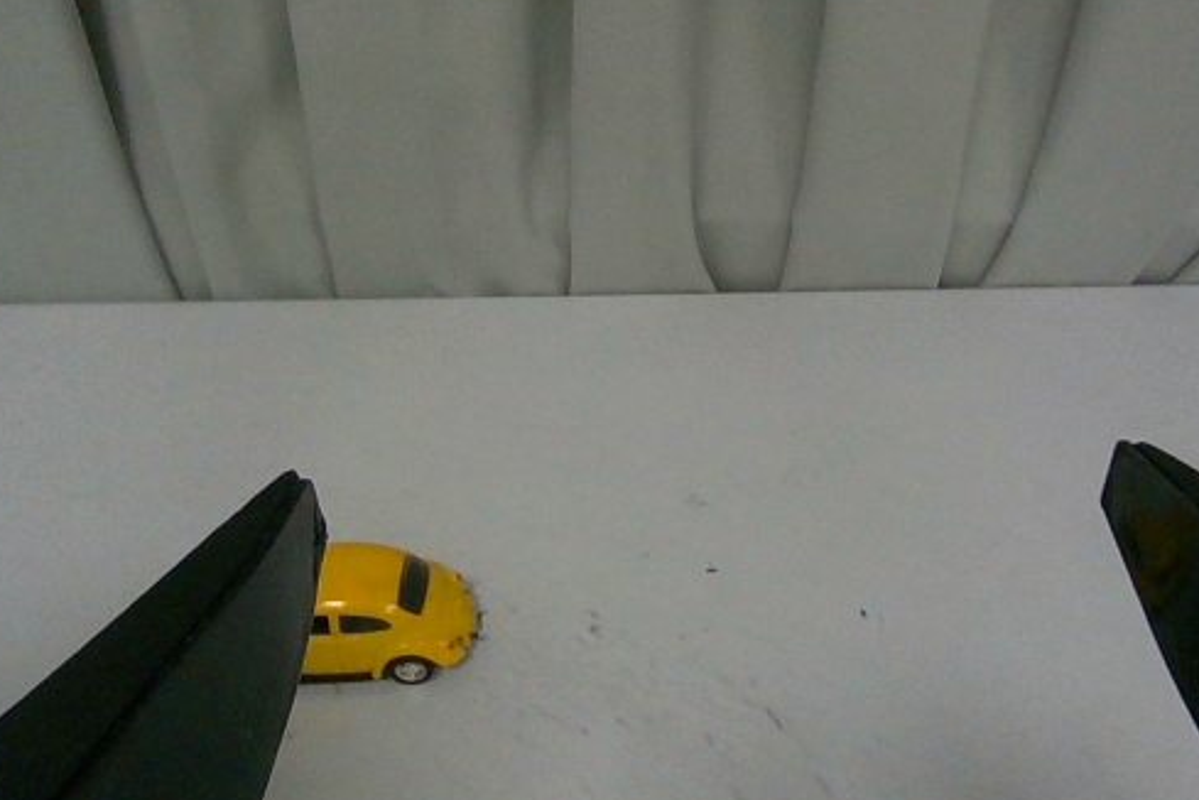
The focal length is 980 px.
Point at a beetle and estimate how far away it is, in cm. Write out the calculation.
Location: (391, 612)
Opposite edges: (389, 679), (399, 547)
Span in pixels = sqrt((399 - 389)**2 + (679 - 547)**2) = 132 px
Actual span ~ 5.1 cm
Depth = focal length * actual span / span in pixels = 980 * 5.1 / 132 = 37.9 cm
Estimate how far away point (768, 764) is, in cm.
34.6
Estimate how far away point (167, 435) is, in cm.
50.3
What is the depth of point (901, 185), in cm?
53.8
